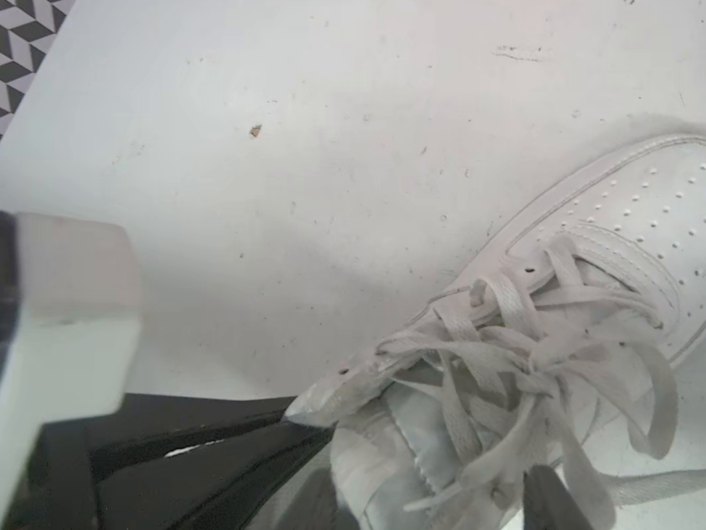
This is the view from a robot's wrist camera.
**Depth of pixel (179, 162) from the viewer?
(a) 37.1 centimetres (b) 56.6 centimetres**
(a) 37.1 centimetres

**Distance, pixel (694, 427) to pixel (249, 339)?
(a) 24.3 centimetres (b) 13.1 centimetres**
(a) 24.3 centimetres

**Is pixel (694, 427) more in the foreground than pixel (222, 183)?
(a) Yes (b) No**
(a) Yes

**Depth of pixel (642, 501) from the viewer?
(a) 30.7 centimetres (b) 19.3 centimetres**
(b) 19.3 centimetres

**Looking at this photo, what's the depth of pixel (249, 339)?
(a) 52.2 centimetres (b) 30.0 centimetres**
(b) 30.0 centimetres

